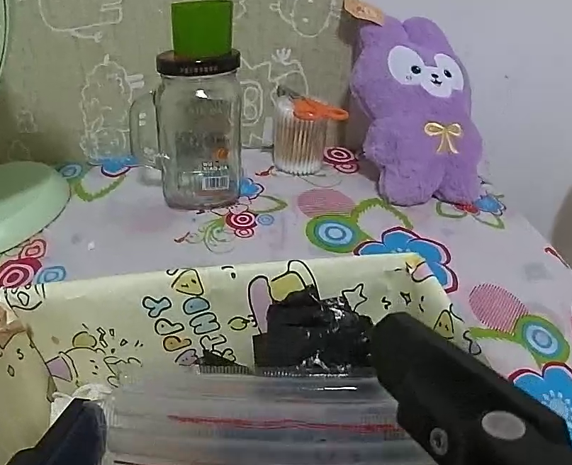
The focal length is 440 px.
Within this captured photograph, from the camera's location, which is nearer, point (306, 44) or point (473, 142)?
point (473, 142)

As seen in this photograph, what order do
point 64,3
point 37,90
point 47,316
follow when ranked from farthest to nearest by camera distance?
point 37,90 → point 64,3 → point 47,316

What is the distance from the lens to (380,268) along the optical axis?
19.1 centimetres

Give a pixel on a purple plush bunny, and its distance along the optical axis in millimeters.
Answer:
(423, 103), 410 millimeters

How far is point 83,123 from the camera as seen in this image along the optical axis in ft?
1.538

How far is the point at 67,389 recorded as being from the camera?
0.185 m

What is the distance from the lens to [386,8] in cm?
46.2

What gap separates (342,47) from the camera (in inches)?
18.96

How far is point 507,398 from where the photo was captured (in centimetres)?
6.1

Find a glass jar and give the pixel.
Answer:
[200,138]

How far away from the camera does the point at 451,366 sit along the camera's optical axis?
7.5 cm

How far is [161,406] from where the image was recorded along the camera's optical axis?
0.305ft

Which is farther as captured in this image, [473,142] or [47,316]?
[473,142]

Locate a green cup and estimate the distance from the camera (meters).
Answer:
(201, 25), 0.321 meters

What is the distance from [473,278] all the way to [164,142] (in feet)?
0.948

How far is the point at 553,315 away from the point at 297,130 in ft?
0.993

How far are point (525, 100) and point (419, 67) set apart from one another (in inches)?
10.13

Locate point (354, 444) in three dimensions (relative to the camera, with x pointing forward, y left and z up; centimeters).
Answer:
(8.9, -1.5, -4.7)

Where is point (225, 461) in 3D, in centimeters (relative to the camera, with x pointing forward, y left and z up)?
(8.7, 1.4, -5.1)

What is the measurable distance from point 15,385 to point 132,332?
0.058m

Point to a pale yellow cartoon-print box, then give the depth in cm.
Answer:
[111,308], 16.7 cm

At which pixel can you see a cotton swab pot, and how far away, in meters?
(300, 135), 0.447 meters
